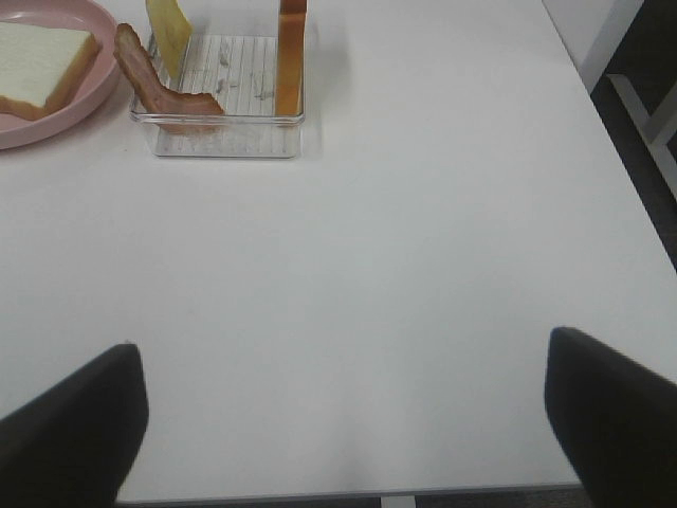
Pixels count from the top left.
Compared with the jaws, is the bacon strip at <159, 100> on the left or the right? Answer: left
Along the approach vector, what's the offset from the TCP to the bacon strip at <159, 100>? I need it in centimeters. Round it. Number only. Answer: 34
